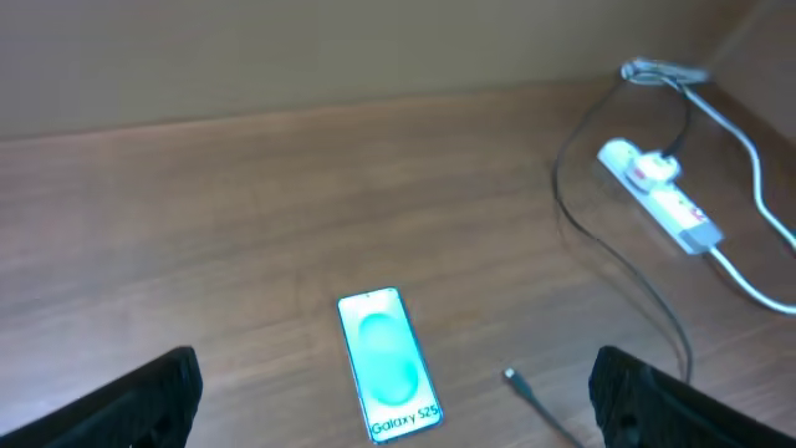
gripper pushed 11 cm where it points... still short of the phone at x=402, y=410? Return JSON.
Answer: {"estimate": true}
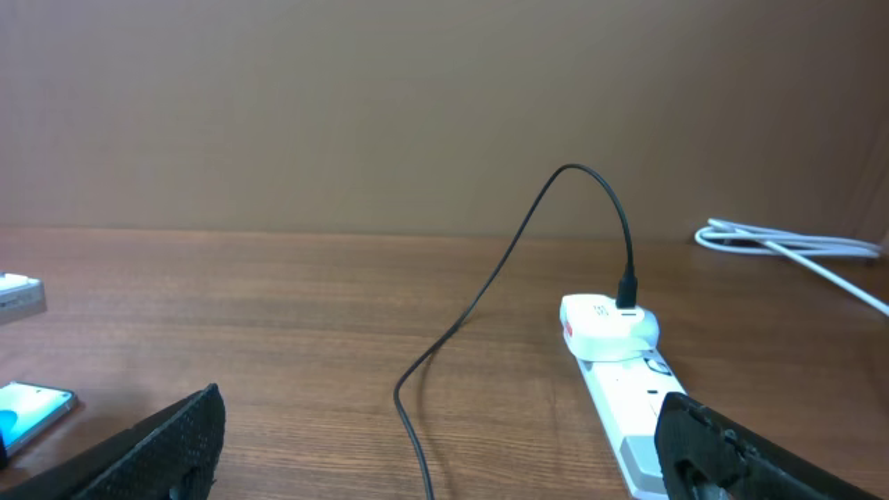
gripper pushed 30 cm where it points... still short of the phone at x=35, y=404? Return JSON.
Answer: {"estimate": false}
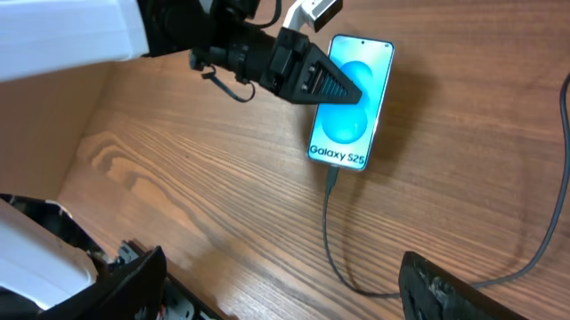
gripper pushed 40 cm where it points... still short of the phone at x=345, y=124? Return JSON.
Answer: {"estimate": false}
